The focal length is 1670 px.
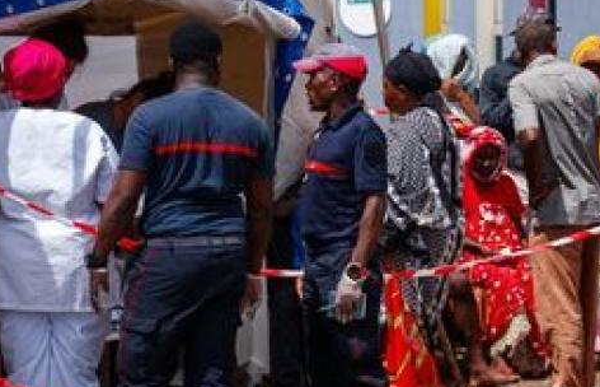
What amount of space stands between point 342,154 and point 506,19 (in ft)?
31.7

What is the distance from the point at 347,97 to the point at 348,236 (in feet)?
1.84

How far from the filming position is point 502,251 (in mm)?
8984

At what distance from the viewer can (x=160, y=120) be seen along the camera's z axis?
5.80 meters

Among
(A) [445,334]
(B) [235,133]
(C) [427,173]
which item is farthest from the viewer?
(A) [445,334]

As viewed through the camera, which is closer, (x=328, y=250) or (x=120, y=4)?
(x=328, y=250)

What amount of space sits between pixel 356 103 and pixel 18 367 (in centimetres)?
167

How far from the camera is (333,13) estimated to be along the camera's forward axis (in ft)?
29.6

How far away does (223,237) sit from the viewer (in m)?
5.90

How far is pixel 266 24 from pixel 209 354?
2270 millimetres

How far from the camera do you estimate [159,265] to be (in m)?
5.83

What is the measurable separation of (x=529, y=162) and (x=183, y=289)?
8.87 feet

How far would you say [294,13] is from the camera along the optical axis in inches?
320

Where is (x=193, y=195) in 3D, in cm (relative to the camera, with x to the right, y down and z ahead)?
(-37, 1, 584)

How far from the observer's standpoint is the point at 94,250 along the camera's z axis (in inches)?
235

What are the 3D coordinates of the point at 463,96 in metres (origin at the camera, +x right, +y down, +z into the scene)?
(0.91, -0.54, 9.23)

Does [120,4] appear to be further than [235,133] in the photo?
Yes

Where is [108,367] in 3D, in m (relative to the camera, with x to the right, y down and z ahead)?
(-0.90, 0.81, 7.83)

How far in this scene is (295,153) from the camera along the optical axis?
8.36 metres

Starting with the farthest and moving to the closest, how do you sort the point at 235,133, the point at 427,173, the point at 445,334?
1. the point at 445,334
2. the point at 427,173
3. the point at 235,133

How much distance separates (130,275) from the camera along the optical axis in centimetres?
595

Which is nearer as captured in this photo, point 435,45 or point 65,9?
point 65,9

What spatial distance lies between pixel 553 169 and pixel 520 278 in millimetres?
1294
